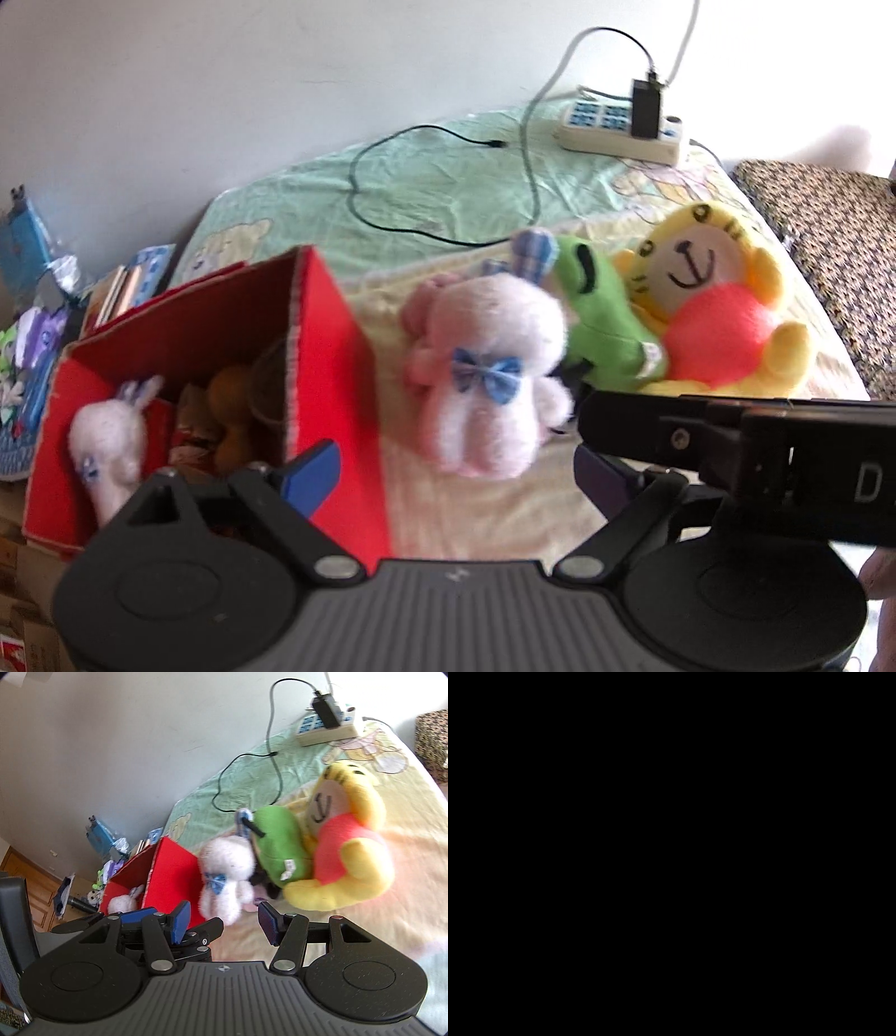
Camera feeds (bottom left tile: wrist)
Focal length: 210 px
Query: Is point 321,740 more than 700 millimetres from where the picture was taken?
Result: No.
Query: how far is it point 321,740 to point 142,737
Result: 567 millimetres.
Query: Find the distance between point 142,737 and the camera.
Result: 601 millimetres.
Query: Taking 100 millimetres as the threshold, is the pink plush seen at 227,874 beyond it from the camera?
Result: Yes.
